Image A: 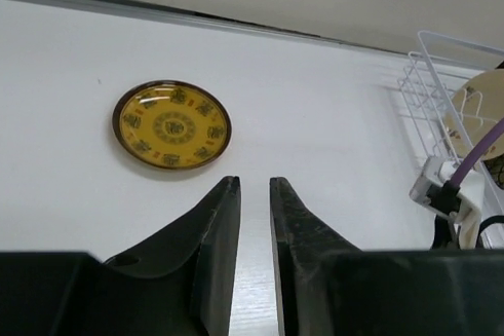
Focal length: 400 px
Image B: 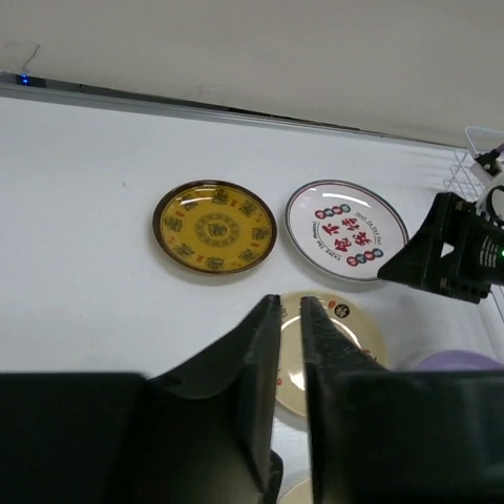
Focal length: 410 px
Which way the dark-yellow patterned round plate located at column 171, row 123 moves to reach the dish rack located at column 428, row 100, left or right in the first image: right.
